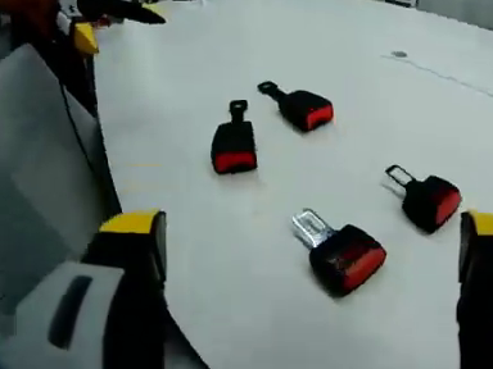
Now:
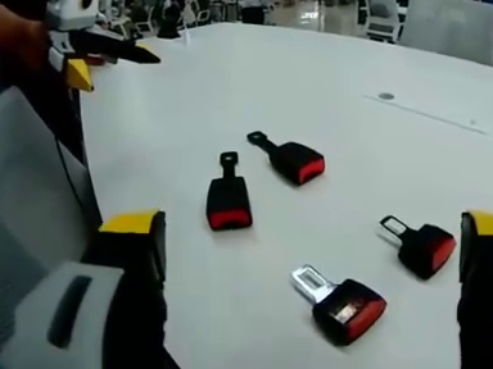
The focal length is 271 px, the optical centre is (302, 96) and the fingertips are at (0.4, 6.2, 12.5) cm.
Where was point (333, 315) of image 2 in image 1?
[330, 263]
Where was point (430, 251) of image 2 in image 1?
[435, 204]
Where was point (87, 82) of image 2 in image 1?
[93, 45]
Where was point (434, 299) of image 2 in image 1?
[437, 255]
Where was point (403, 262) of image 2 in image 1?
[407, 213]
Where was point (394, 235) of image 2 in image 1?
[399, 184]
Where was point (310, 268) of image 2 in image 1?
[310, 212]
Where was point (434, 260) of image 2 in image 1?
[438, 214]
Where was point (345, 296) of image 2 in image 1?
[345, 243]
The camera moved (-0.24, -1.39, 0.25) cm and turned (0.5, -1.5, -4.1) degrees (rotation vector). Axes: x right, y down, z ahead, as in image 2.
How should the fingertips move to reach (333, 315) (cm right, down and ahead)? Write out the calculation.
In image 1: (330, 263)
Lens distortion: too large to triangulate
Depth by eye ≈ 15.4 cm
Right of the camera ≈ 2.3 cm
Down from the camera ≈ 16.7 cm
From the fingertips = (right, down, depth) - fingertips = (2.3, 16.7, 15.4) - (0.4, 6.2, 12.5) = (1.9, 10.5, 2.9) cm
Would the fingertips close on that exact spot? no
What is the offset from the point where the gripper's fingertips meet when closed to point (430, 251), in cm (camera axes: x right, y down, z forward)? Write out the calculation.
In image 1: (435, 204)
Lens distortion: too large to triangulate
Depth by eye ≈ 20.0 cm
Right of the camera ≈ 11.8 cm
Down from the camera ≈ 14.4 cm
From the fingertips = (right, down, depth) - fingertips = (11.8, 14.4, 20.0) - (0.4, 6.2, 12.5) = (11.4, 8.2, 7.5) cm
Would the fingertips close on that exact spot? no
